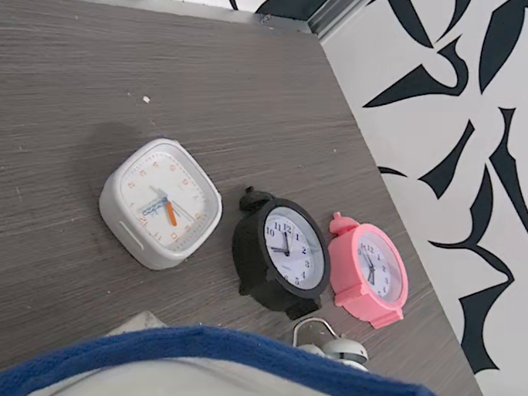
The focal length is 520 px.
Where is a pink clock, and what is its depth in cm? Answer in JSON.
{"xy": [370, 276], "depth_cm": 61.6}
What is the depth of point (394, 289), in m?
0.628
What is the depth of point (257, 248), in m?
0.499
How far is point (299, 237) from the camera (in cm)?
54.4
